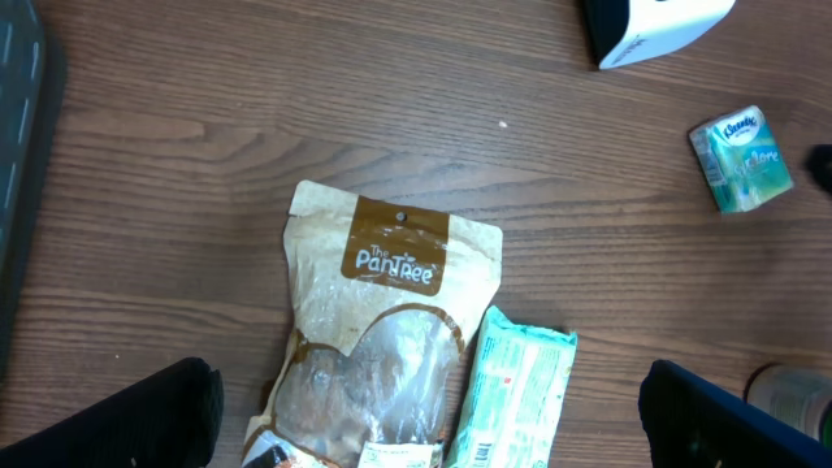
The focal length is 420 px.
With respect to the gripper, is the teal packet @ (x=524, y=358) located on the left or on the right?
right
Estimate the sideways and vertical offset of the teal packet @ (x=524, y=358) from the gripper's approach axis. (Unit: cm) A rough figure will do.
8 right; 14 down
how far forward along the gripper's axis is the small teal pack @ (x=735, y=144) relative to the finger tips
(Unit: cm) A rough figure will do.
26
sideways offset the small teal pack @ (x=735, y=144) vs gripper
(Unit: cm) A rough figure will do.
25 right
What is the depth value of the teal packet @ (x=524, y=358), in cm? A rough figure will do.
30
